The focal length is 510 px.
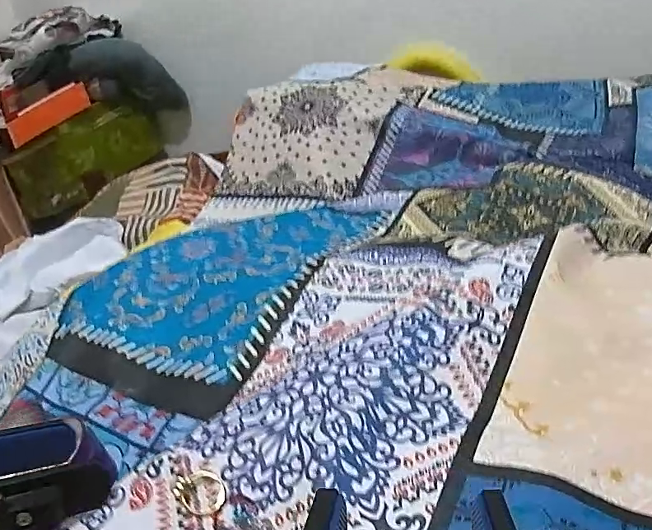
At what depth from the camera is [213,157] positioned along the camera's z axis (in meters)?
1.114

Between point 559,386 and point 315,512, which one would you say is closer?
point 315,512

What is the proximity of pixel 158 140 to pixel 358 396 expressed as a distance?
1859 millimetres

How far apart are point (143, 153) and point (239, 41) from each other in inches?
20.78

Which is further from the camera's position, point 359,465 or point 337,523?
point 359,465

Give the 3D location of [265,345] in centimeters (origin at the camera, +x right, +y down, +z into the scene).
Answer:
(-4.0, 5.1, 32.9)

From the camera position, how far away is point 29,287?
793 mm

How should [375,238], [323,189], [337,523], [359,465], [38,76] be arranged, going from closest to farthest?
[337,523]
[359,465]
[375,238]
[323,189]
[38,76]

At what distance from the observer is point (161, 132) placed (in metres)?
1.883

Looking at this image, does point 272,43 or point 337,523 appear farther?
point 272,43

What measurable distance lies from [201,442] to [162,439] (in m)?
0.075

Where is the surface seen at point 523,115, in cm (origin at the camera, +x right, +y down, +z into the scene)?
(27.9, -23.4, 69.5)

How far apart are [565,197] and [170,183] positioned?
3.004ft

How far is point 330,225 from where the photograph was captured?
1.623 ft

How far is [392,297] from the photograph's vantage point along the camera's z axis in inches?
12.90

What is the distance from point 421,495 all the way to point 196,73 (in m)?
1.799

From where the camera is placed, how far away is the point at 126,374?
1.114ft

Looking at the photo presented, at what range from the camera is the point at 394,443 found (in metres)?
0.197

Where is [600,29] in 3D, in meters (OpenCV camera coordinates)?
(0.701, -0.698, 1.151)

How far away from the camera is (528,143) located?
0.640 meters

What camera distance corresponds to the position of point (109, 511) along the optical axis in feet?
0.656

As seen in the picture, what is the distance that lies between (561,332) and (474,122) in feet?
1.647

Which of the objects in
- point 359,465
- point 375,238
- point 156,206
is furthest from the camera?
point 156,206
